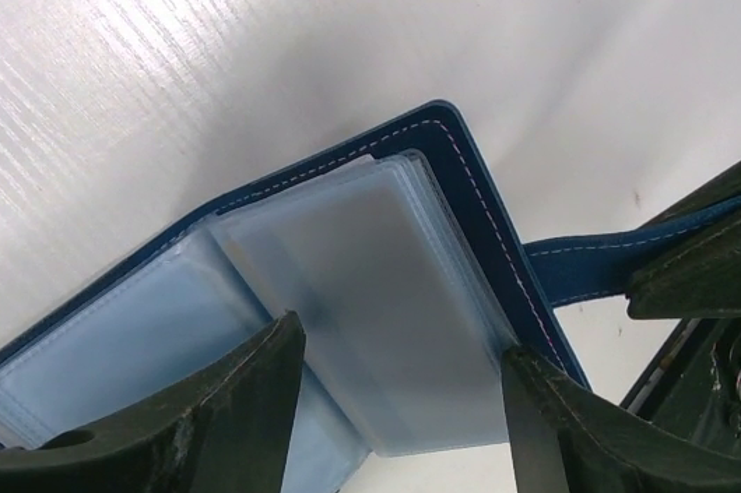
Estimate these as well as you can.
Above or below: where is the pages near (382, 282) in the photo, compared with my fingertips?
above
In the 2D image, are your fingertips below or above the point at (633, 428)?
above
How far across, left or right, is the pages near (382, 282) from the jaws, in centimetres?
0.5 cm to the left
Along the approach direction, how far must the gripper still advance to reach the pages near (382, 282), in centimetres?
0.8 cm
